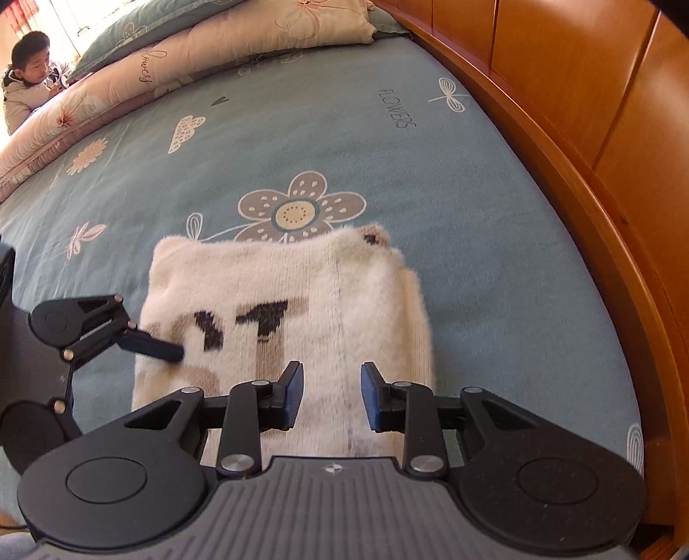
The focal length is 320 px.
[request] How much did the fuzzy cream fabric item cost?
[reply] I can't tell its price from the photo.
[request] Which one is farther, camera-wise: the spot at x=129, y=86 or the spot at x=101, y=130?
[reply] The spot at x=101, y=130 is further.
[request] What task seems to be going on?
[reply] Grippers seem to be folding or handling a fuzzy cream garment on a bed.
[request] Given the blue flowered bedsheet at x=302, y=142 and the spot at x=98, y=152, return the one closer to the camera.
[reply] The blue flowered bedsheet at x=302, y=142, I think.
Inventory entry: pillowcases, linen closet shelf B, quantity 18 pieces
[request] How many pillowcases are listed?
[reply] The entry lists 18 pillowcases.
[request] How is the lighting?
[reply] Bright, with strong light at upper left.
